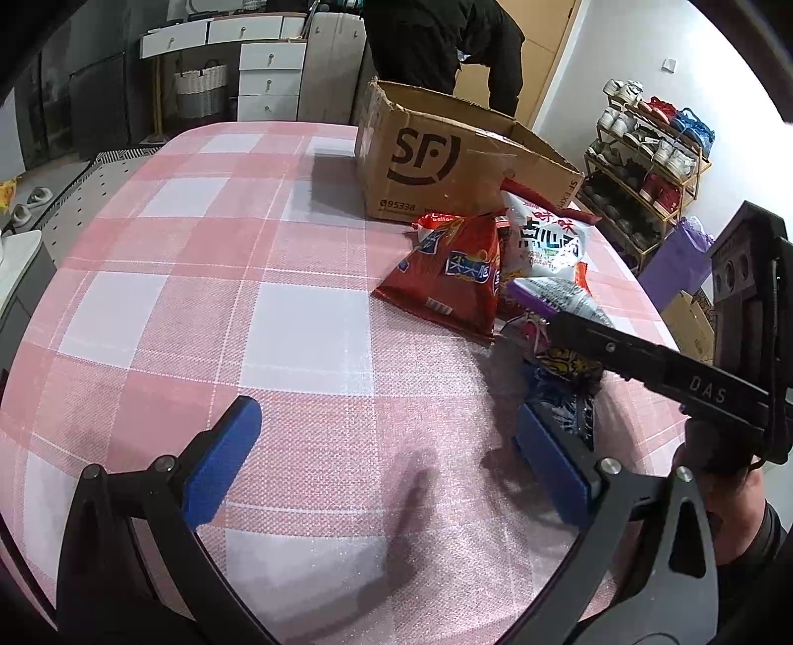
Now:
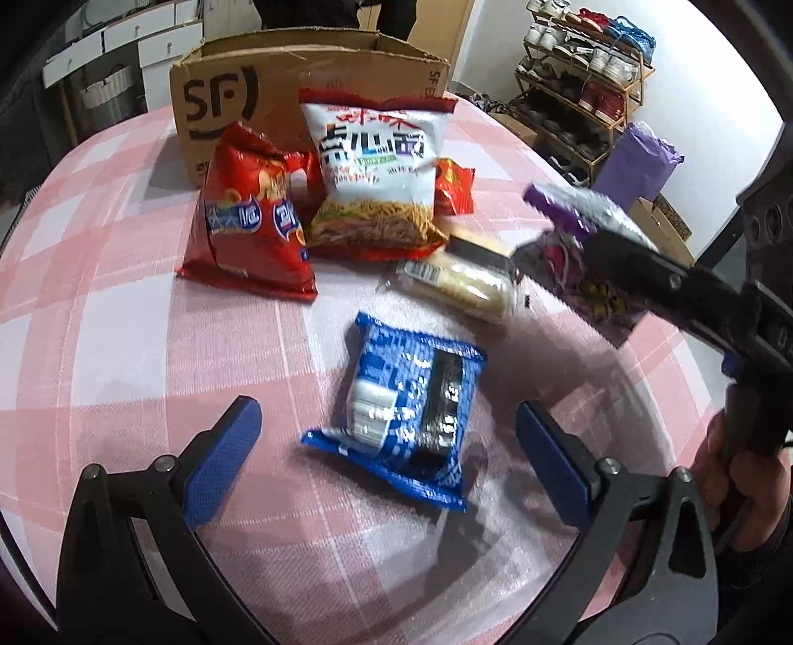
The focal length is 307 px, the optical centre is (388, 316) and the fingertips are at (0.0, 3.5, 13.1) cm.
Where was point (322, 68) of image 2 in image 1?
[506, 158]
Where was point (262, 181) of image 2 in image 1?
[497, 249]
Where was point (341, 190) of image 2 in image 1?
[534, 269]
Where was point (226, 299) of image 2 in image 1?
[422, 326]
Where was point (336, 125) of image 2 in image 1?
[533, 219]
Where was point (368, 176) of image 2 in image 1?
[549, 264]
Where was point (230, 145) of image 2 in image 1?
[495, 217]
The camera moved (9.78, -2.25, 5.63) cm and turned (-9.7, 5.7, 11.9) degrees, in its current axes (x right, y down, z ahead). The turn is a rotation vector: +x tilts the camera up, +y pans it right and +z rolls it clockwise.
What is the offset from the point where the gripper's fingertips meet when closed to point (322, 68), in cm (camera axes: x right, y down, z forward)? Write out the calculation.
Same point in image 1: (506, 158)
Lens distortion: too large to triangulate
Depth by eye ≈ 16.4 cm
Right of the camera ≈ -4.8 cm
Down from the camera ≈ -17.9 cm
Offset = (right, down, depth) − fingertips = (-4.8, -17.9, 16.4) − (0.0, 3.5, 13.1) = (-4.8, -21.4, 3.3) cm
Between the fingers? no
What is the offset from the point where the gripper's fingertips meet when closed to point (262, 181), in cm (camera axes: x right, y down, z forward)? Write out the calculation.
Same point in image 1: (497, 249)
Lens distortion: too large to triangulate
Depth by eye ≈ 12.7 cm
Right of the camera ≈ -6.0 cm
Down from the camera ≈ -6.4 cm
Offset = (right, down, depth) − fingertips = (-6.0, -6.4, 12.7) − (0.0, 3.5, 13.1) = (-6.0, -9.9, -0.4) cm
Between the fingers? no
